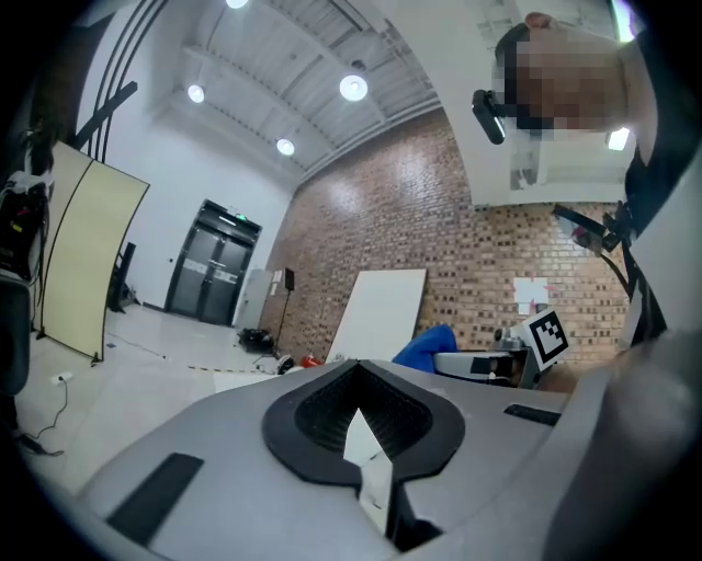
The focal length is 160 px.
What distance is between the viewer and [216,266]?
3936mm

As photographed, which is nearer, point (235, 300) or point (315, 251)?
point (315, 251)

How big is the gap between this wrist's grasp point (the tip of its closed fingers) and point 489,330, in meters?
1.59

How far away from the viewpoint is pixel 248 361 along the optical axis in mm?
2425

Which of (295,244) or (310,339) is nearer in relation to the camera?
(310,339)

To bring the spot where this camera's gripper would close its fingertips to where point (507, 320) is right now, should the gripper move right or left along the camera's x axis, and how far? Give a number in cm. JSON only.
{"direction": "right", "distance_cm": 125.9}

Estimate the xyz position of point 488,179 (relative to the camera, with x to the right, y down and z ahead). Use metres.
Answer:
(1.238, -0.926, 1.172)

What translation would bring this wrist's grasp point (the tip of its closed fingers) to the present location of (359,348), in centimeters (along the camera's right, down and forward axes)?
(2.1, 69.2, 153.5)

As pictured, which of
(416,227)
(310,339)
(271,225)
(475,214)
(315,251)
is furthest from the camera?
(271,225)

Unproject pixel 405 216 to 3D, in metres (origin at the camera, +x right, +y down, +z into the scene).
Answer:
(0.660, -0.830, 2.121)

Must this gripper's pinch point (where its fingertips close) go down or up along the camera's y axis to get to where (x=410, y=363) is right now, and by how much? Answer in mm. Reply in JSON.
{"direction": "down", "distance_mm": 58}

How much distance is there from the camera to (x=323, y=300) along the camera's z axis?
8.578ft

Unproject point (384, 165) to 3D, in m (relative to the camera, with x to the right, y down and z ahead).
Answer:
(0.538, -2.152, 2.818)

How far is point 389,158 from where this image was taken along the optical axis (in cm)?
280.0

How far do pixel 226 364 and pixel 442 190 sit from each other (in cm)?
400.9

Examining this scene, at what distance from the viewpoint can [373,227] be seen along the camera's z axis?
2.44 metres

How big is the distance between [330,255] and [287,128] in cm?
483.6

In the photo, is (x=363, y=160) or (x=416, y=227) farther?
(x=363, y=160)

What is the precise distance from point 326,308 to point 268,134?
20.207 feet

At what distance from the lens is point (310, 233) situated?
3.62 meters

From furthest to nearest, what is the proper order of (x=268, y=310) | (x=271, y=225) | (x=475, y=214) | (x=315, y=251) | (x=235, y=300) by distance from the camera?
(x=271, y=225)
(x=235, y=300)
(x=268, y=310)
(x=315, y=251)
(x=475, y=214)

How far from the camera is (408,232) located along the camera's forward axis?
2008 millimetres

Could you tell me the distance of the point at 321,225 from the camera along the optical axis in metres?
3.44

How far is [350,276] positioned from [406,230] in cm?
100.4

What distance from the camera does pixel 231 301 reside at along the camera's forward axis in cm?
424.9

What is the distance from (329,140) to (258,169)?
2.56 m

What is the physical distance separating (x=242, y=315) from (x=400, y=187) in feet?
15.13
